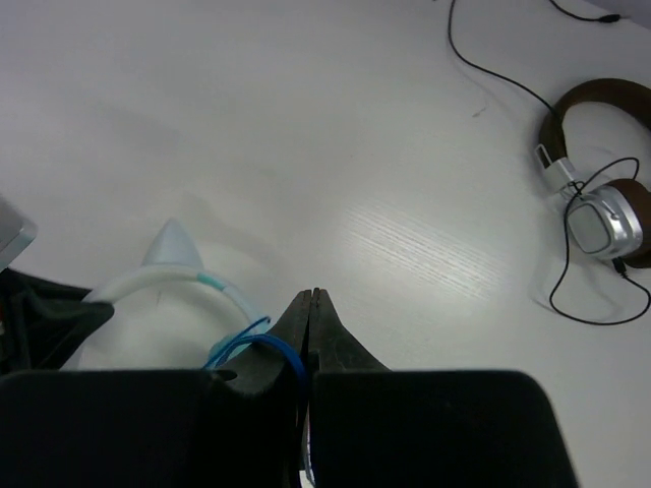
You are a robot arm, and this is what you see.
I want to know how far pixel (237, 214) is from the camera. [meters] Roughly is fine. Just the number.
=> 0.41
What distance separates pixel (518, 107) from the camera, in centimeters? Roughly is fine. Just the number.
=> 44
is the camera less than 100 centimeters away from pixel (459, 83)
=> yes
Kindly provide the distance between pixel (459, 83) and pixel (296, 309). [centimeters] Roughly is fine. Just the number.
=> 41
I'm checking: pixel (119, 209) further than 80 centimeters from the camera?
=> no
